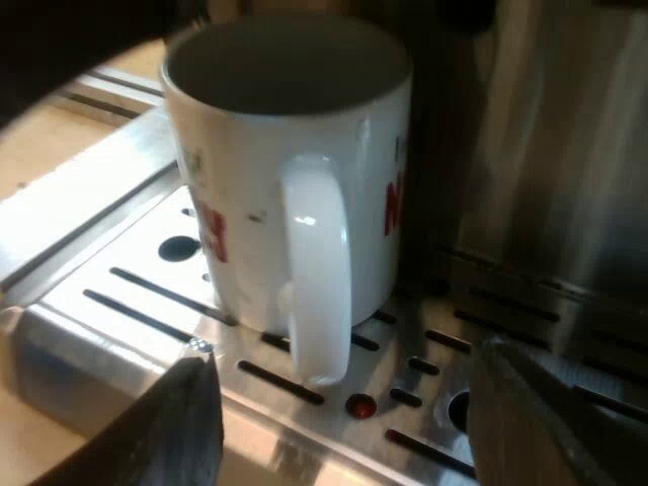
<question>Estimate the camera's range to the mug @ (288, 172). Measure in inches.</question>
<answer>~7.1 inches.</answer>
<question>Estimate the camera's range to pixel (133, 178). Measure in inches.</question>
<answer>~12.9 inches.</answer>
<question>Estimate the camera's range to pixel (188, 331). Measure in inches.</question>
<answer>~9.6 inches.</answer>
